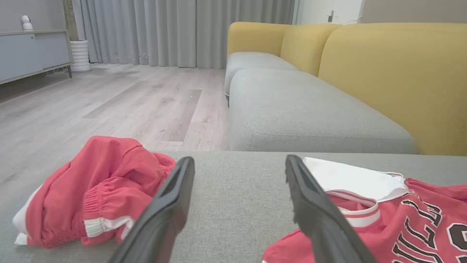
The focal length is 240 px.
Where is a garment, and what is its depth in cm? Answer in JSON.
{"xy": [91, 199], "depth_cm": 21.4}
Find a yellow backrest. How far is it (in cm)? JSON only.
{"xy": [451, 77], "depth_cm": 66.5}
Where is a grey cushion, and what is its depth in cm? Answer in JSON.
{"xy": [294, 114], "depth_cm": 75.8}
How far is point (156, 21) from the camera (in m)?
3.42
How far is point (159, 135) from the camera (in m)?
1.41
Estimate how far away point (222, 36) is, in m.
3.58
